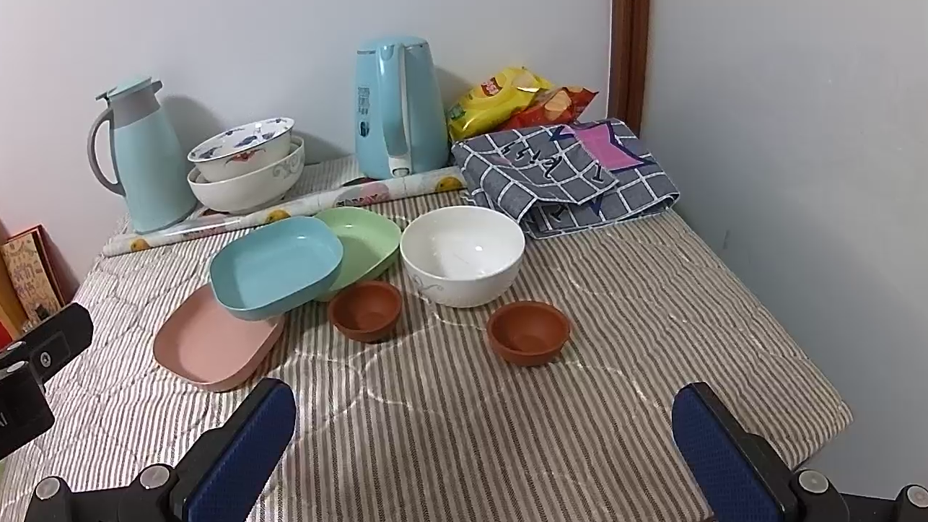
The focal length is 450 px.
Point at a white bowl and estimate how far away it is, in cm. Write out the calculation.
Pixel: (460, 255)
Endpoints: (402, 257), (523, 257)
Size in pixels = 523 - 402 = 121 px
Actual size ≈ 11.8 cm
Distance = focal length × actual size / size in pixels = 450 × 11.8 / 121 = 43.9 cm
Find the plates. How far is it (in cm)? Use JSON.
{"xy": [273, 266], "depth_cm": 44.6}
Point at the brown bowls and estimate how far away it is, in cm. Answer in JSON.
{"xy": [365, 308], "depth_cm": 42.8}
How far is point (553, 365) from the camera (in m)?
0.38
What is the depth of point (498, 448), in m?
0.32
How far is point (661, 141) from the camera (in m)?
0.76
